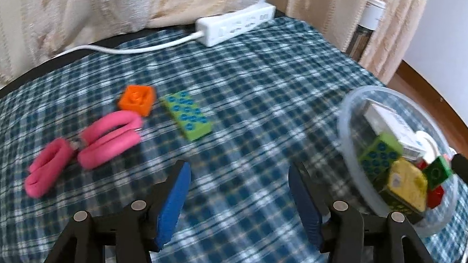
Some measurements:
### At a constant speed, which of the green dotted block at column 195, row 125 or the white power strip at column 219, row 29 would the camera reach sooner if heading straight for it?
the green dotted block

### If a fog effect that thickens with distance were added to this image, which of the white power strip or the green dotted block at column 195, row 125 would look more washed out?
the white power strip

